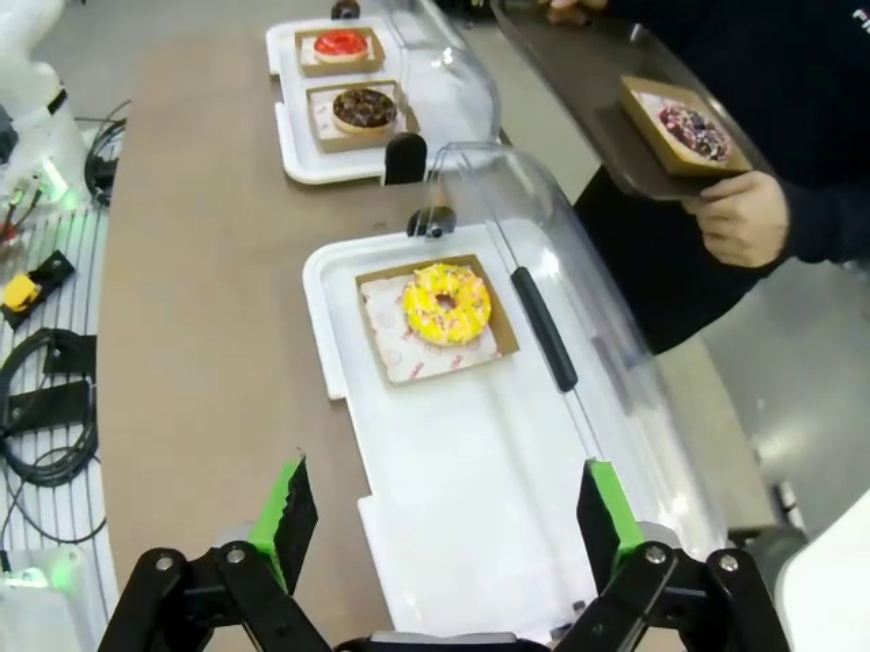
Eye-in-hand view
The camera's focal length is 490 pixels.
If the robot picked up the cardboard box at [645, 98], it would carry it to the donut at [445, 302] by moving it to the left in the frame.
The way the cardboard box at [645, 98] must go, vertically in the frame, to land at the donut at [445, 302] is down.
